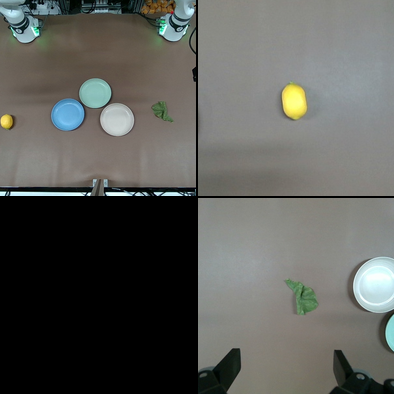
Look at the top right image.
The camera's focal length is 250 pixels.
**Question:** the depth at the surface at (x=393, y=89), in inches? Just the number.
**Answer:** 25.4

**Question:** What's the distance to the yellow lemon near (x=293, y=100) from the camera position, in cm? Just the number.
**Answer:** 58.7

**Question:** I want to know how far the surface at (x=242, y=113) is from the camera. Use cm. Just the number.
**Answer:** 65.4

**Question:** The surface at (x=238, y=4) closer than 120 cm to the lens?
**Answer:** Yes.

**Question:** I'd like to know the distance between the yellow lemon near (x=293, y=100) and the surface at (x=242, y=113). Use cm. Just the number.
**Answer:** 15.4

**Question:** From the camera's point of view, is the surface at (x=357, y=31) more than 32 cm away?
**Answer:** Yes.

